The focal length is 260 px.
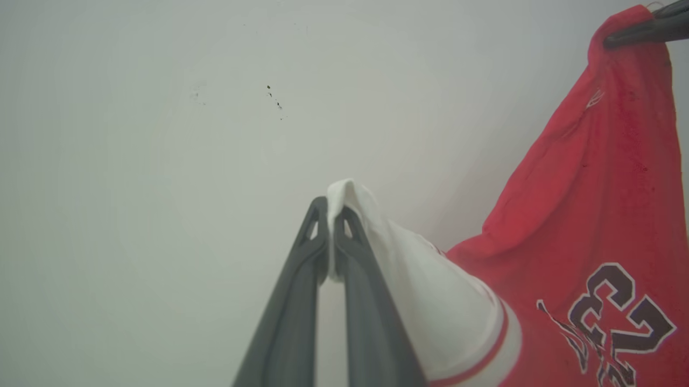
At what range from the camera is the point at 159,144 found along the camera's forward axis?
34.5cm

